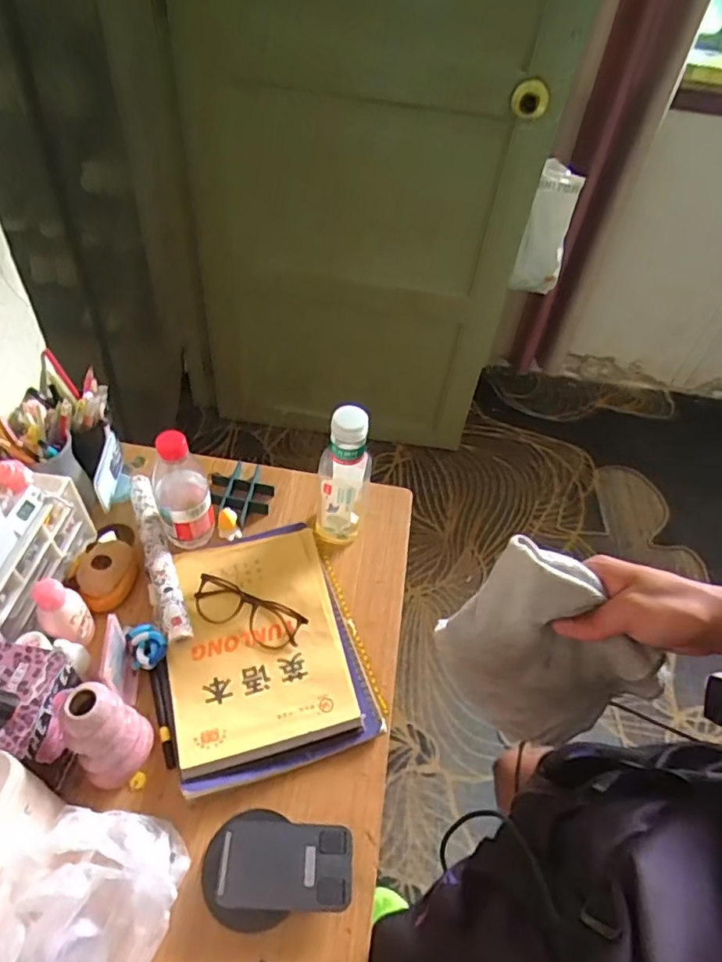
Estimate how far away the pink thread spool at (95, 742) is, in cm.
53.3
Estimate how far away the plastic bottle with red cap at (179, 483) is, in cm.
70.7
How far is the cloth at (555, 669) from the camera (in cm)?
42.8
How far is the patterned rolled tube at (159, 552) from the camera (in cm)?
71.6
